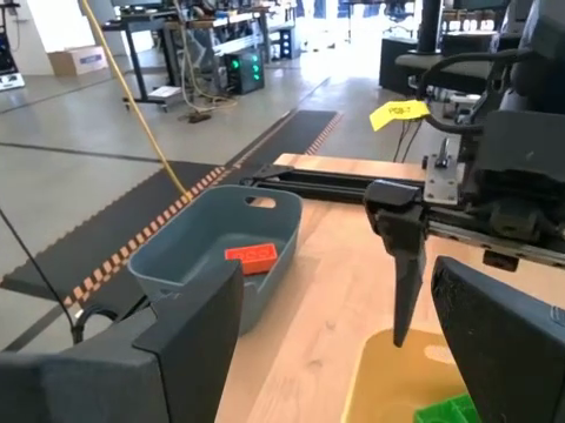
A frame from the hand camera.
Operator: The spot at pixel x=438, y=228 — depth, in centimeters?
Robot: 24.3 centimeters
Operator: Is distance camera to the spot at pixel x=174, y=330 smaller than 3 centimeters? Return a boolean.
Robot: false
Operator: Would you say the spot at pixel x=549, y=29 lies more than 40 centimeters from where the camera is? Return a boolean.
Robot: false
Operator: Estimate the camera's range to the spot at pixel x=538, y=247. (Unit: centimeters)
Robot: 21.4 centimeters
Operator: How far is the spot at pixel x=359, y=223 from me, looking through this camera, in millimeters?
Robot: 578 millimeters
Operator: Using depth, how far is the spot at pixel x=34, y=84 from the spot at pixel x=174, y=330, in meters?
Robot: 6.664 meters
